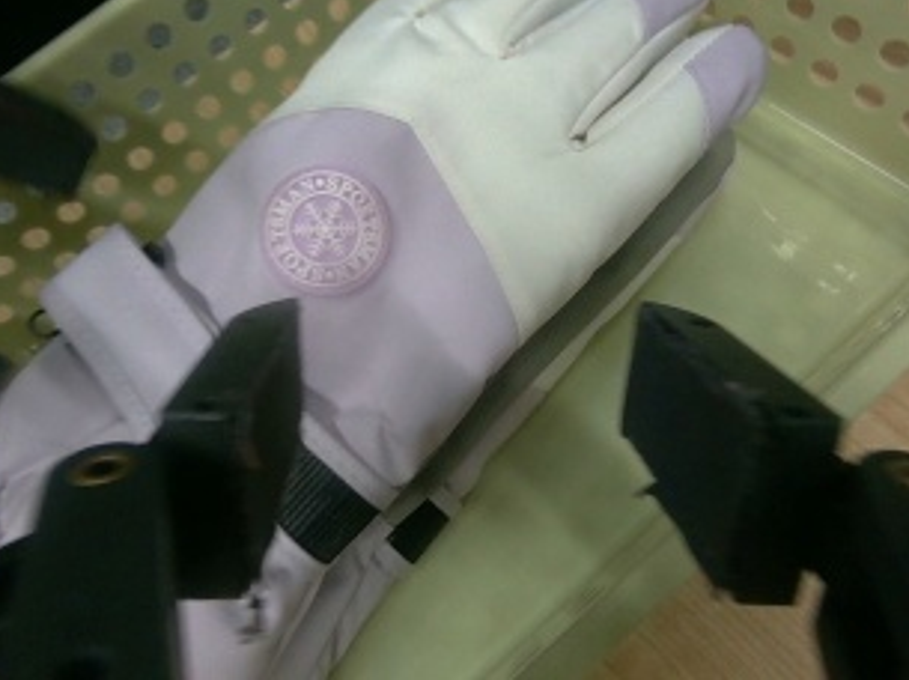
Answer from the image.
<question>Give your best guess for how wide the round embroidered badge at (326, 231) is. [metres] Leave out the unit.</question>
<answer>0.028</answer>
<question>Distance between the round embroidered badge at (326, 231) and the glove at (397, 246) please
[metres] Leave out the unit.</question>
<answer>0.016</answer>
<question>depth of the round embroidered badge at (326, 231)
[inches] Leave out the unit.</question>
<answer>5.4</answer>
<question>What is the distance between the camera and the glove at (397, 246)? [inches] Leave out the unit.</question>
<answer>5.4</answer>
